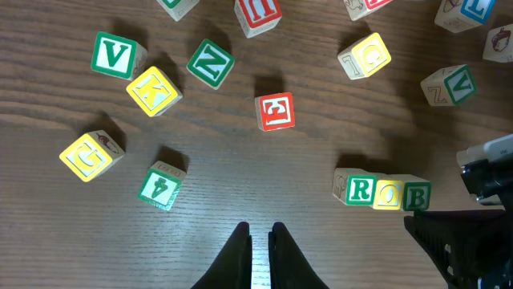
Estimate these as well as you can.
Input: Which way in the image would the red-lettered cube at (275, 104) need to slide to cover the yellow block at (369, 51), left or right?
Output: right
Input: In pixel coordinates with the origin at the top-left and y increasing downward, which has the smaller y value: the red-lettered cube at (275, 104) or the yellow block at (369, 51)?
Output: the yellow block
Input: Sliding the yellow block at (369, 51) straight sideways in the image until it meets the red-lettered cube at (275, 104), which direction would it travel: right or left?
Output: left
